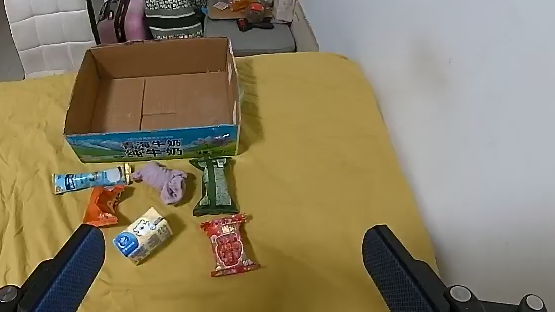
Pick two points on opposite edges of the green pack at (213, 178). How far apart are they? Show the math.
True size ≈ 10.7 cm
Endpoints: (212, 156), (215, 214)
Size in the image = √((215 − 212)² + (214 − 156)²) = 58 px
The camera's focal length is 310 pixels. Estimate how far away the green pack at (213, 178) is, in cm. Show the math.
Depth = focal length × true size ÷ size in the image = 310 × 10.7 ÷ 58 = 57.2 cm
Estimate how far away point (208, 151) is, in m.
0.590
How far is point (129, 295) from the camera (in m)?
0.449
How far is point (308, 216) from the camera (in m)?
0.533
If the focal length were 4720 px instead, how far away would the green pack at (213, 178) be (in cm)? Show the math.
Depth = focal length × true size ÷ size in the image = 4720 × 10.7 ÷ 58 = 870.8 cm
